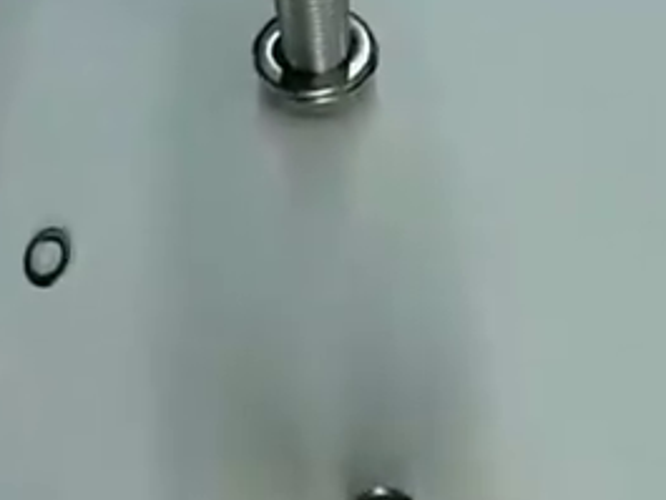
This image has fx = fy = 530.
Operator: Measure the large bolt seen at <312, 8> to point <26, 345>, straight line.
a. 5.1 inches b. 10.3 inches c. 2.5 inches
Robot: a. 5.1 inches
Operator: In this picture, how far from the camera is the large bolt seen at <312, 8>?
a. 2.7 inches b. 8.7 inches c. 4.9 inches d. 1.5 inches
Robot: c. 4.9 inches
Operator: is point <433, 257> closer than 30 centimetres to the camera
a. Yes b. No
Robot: a. Yes
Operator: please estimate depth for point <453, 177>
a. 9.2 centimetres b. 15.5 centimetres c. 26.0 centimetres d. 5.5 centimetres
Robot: b. 15.5 centimetres
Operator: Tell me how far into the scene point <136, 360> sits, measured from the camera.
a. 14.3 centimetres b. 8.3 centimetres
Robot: a. 14.3 centimetres
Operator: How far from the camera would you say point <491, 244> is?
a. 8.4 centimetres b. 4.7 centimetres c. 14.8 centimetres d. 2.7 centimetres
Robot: c. 14.8 centimetres
